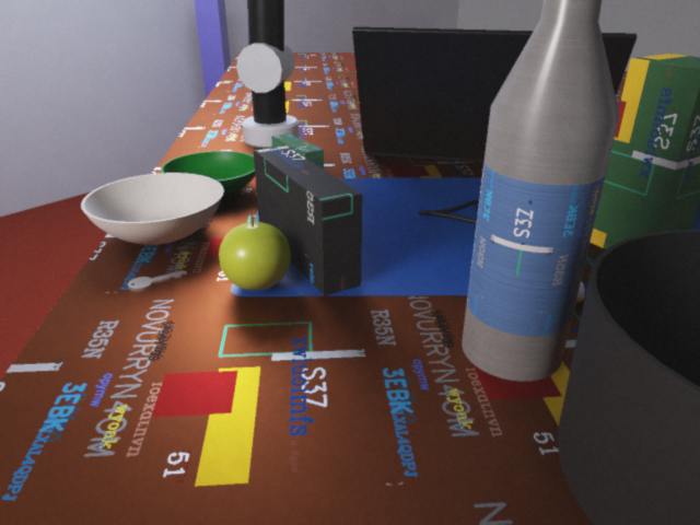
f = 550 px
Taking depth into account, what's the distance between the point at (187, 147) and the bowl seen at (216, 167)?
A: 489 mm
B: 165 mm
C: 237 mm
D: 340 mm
B
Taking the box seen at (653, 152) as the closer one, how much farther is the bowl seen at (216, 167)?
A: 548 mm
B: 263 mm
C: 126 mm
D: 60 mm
B
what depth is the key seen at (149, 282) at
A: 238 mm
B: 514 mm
B
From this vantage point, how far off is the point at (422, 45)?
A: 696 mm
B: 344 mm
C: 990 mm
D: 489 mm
A
